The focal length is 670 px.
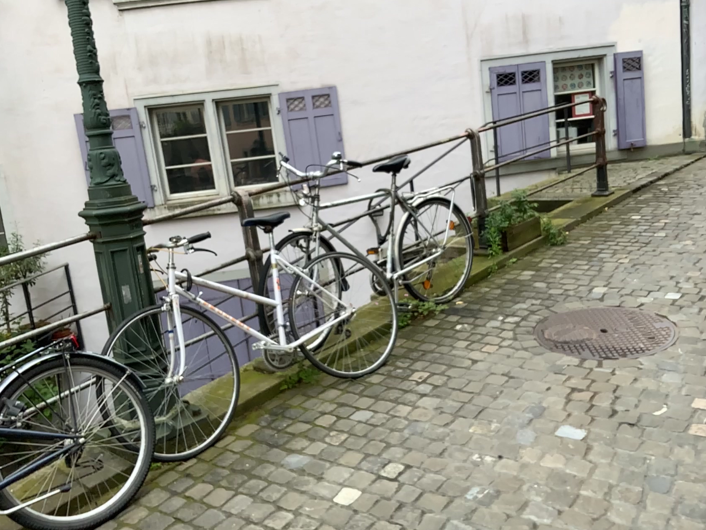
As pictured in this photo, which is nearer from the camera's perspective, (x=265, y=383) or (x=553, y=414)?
(x=553, y=414)

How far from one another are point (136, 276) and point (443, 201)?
2002 mm

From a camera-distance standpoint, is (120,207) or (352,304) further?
(352,304)

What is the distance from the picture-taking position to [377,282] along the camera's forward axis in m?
4.07

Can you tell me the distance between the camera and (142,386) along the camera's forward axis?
279 cm

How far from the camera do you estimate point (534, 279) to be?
177 inches

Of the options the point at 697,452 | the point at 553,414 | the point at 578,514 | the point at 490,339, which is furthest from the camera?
the point at 490,339

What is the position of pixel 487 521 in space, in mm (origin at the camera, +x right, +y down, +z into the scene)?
(444, 844, 2233)

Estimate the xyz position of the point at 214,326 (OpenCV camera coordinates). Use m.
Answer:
(-0.64, 0.29, 3.14)

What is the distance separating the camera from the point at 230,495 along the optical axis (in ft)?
8.52

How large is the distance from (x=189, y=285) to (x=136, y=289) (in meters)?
0.25

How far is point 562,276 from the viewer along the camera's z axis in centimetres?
446

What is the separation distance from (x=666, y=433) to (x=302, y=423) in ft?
4.95

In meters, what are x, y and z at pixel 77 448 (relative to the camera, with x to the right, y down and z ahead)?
(-1.02, 0.68, 2.53)

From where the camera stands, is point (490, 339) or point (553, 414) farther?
point (490, 339)

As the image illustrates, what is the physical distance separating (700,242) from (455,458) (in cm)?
304

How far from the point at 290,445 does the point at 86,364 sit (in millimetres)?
894

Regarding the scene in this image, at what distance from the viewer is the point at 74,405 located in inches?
102

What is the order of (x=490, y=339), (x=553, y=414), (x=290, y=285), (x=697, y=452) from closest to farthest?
1. (x=697, y=452)
2. (x=553, y=414)
3. (x=290, y=285)
4. (x=490, y=339)

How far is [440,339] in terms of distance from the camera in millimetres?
3782

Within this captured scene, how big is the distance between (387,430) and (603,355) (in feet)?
3.81

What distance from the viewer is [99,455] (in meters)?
2.85

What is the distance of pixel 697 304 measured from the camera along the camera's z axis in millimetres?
3651
